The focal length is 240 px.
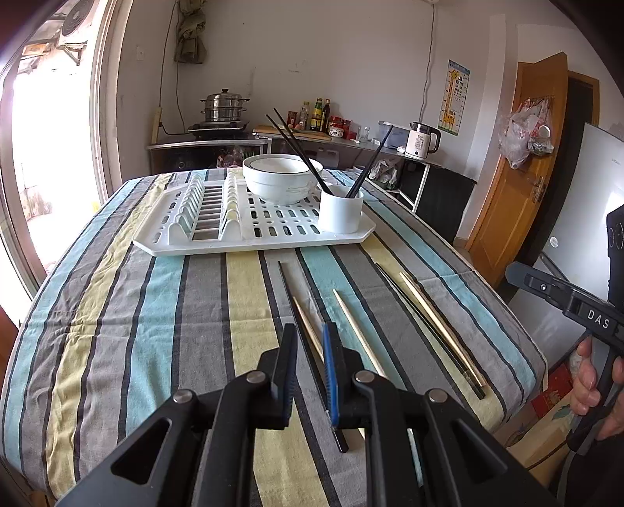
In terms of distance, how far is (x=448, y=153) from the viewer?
166.0 cm

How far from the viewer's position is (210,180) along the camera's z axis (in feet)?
1.744

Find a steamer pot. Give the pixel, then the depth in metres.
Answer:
[224,105], 1.114 metres

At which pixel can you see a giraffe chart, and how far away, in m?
(454, 103), 1.370 m

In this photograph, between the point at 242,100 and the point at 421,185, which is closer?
the point at 242,100

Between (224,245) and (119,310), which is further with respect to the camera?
(224,245)

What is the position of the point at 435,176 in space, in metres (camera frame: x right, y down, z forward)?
(1.011, -0.728, 1.616)

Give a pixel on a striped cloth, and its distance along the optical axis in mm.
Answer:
(117, 312), 203 mm

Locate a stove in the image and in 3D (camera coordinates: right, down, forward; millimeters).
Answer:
(218, 128), at (-494, -776, 1100)

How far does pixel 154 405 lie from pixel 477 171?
2368 millimetres

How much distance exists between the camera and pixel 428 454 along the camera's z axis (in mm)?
48

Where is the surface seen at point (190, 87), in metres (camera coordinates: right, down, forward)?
(-0.842, -1.293, 1.197)

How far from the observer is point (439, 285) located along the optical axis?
12.64 inches

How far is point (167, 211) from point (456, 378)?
500mm

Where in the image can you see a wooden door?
[519,168]

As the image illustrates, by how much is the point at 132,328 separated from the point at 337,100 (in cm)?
178.4

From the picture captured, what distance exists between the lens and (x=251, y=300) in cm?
25.4

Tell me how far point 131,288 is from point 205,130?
3.949 feet

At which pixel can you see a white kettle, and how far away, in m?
[421,141], 1.203 m

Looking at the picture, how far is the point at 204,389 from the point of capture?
16.6 cm

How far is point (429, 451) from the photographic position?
0.048 metres

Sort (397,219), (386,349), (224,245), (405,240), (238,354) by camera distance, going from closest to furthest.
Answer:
(238,354)
(386,349)
(224,245)
(405,240)
(397,219)

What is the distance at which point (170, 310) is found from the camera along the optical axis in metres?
0.222
